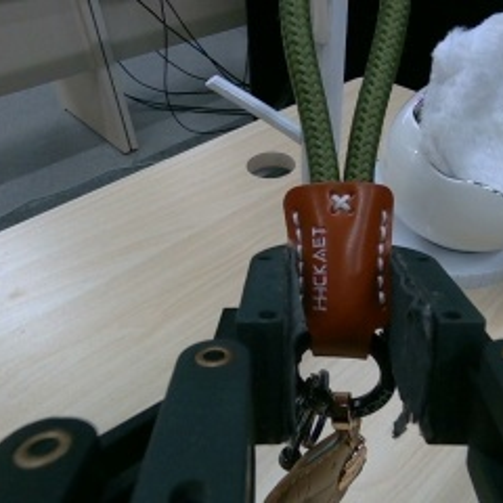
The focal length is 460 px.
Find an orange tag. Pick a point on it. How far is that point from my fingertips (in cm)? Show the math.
Where the fingertips would meet: at (342, 281), depth ≈ 11.4 cm
Orange tag: at (338, 212), depth ≈ 9.5 cm
Forward = object depth - fingertip depth = 9.5 - 11.4 = -1.9 cm
Right of the fingertips ≈ -0.2 cm
Down from the fingertips ≈ -1.6 cm
Distance = √(forward² + right² + down²) = √((-1.9)² + (-0.2)² + (-1.6)²) = 2.5 cm
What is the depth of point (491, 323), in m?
0.314
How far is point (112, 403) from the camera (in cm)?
27.1
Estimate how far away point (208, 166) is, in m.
0.463
